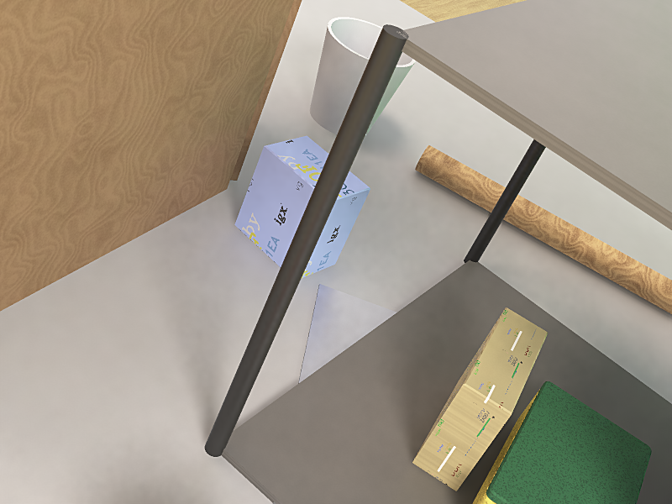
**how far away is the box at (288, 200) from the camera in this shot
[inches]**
22.5 in.

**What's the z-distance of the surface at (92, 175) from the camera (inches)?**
18.8 in.

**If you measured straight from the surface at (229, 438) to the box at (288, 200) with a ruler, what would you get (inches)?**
7.1 in.

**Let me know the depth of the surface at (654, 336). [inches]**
27.6 in.

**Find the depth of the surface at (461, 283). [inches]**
25.6 in.

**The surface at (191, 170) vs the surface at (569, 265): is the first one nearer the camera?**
Yes.

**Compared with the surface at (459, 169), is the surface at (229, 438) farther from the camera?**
No.

